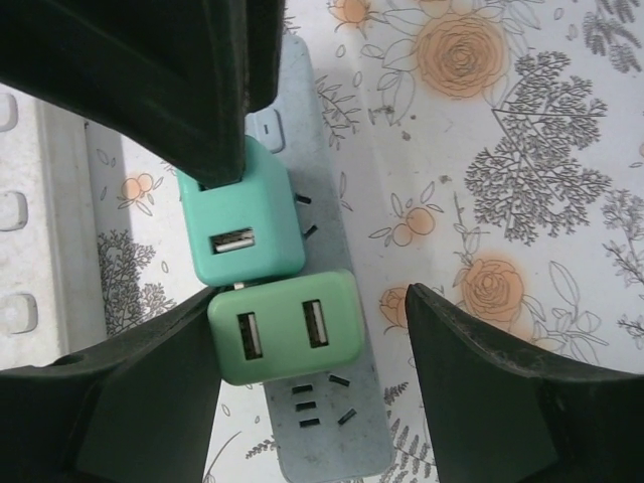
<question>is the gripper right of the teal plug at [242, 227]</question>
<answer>Yes.</answer>
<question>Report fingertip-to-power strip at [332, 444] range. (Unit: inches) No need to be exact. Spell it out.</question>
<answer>Two inches.</answer>
